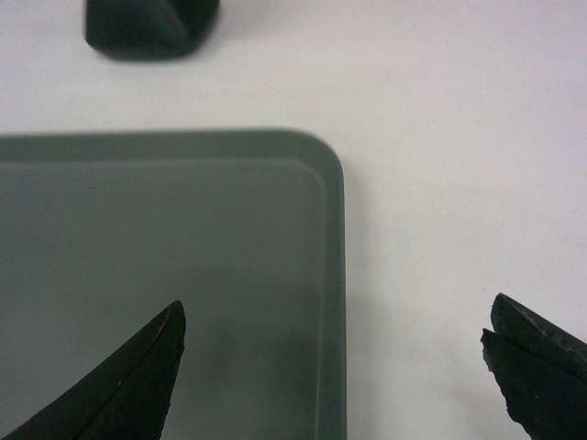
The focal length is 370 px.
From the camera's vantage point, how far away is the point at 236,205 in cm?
17.9

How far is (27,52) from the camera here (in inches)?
11.22

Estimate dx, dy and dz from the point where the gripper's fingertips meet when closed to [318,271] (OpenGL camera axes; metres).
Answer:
(-0.001, 0.004, -0.054)

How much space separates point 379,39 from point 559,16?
121 mm

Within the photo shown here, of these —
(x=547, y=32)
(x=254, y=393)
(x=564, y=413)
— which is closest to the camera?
(x=564, y=413)

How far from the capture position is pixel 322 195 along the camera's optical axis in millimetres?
176

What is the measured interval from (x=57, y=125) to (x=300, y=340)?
20.8cm

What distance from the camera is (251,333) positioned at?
0.143 meters

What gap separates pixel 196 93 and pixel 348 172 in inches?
4.61

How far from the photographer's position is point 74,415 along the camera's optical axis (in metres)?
0.062

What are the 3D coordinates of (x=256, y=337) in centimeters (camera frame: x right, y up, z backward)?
(-1.7, -4.3, -14.3)

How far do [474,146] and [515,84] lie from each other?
5.9cm

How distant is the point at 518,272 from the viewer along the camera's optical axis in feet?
0.490

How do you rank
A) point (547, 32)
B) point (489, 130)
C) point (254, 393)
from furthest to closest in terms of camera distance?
point (547, 32), point (489, 130), point (254, 393)

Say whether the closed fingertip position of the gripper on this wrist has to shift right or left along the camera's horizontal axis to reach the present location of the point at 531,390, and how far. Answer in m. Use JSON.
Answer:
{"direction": "right", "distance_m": 0.043}

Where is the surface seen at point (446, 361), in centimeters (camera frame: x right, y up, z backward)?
(5.3, -4.9, -13.3)

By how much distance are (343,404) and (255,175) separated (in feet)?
0.370

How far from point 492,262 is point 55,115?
26.7 cm

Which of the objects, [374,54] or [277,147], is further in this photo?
[374,54]

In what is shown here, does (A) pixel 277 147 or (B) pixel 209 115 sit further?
(B) pixel 209 115

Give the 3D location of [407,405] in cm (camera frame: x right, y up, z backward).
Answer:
(3.7, -6.2, -12.6)

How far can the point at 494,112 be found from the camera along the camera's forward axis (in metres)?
0.202

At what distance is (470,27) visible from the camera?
0.813 feet

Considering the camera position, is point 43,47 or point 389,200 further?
point 43,47

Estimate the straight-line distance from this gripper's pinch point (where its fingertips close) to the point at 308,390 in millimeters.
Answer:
54

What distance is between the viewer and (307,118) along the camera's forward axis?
0.692 feet

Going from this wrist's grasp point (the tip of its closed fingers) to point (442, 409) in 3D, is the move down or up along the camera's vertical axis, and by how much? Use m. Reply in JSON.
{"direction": "down", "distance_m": 0.039}
